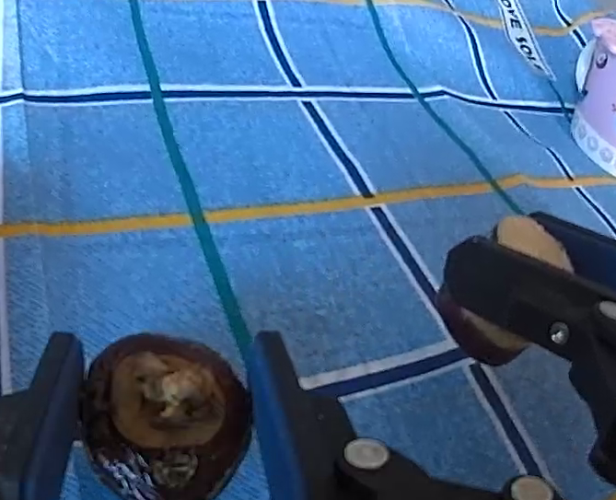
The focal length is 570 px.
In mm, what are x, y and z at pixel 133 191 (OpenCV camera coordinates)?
(-67, -22, 208)

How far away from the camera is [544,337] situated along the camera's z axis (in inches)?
4.80

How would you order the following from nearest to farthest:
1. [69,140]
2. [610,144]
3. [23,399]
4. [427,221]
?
[23,399] < [69,140] < [427,221] < [610,144]

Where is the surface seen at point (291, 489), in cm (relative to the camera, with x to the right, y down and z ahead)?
(-0.1, 3.7, 8.1)

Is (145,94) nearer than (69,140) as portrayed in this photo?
No

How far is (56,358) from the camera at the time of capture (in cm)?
10.2

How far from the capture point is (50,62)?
0.238 m

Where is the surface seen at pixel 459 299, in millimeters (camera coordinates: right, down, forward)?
(40, 13, 144)

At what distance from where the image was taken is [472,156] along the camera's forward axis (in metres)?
0.295

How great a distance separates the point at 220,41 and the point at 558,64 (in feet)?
0.977

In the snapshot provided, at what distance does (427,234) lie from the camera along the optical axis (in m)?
0.240

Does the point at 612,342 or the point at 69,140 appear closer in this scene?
the point at 612,342

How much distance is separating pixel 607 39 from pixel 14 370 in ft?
1.229

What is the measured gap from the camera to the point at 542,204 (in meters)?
0.282

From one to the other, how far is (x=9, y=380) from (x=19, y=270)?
43mm

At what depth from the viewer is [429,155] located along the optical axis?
0.934 ft

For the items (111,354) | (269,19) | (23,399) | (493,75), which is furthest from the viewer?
(493,75)

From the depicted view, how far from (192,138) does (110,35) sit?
0.260ft

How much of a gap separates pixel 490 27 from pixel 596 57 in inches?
3.74

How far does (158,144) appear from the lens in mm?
231

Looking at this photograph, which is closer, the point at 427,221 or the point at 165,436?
the point at 165,436

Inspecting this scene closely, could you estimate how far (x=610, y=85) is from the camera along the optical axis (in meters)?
0.327

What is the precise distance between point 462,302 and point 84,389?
3.72 inches
